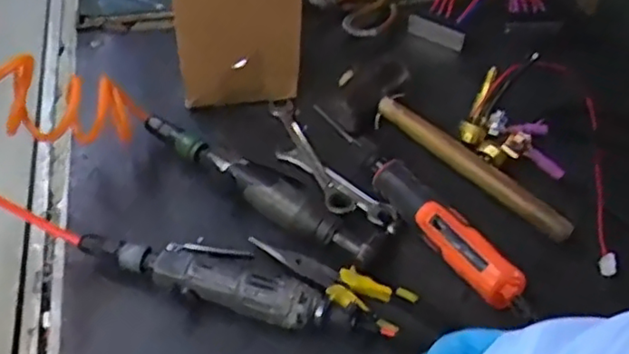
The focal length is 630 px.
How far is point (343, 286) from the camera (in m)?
0.562
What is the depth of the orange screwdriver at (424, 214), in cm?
62.6
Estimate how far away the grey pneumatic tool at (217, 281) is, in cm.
55.6
